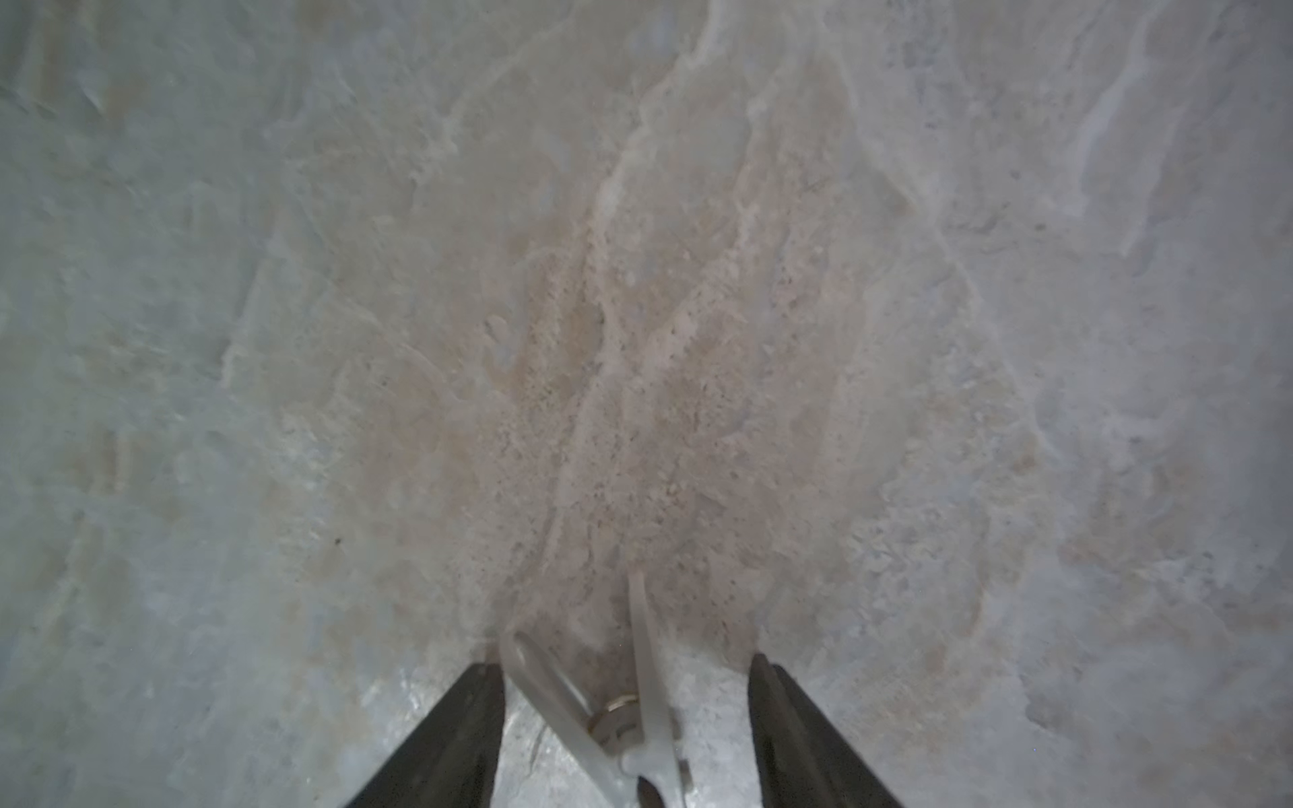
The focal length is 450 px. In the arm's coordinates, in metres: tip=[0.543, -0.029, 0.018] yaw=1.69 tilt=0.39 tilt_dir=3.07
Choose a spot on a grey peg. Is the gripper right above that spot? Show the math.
Grey peg: pixel (646, 672)
Spot straight below the gripper: (631, 674)
Error right in the image ≈ 0.003 m
Error up in the image ≈ 0.001 m
Image right, in the arm's axes = (cos(yaw), sin(yaw)) = (cos(1.69), sin(1.69)) = (-0.119, 0.993)
Image up, in the arm's axes = (-sin(yaw), cos(yaw)) = (-0.993, -0.119)
Move = error right × image right + error up × image up = 0.003 × (-0.119, 0.993) + 0.001 × (-0.993, -0.119) = (-0.001, 0.003) m
Target = tip + move = (0.543, -0.029) + (-0.001, 0.003) = (0.542, -0.026) m
Length of the move = √((-0.001)² + 0.003²) = 0.003 m
Lined up (within 0.02 m)? 0.003 < 0.02, so yes
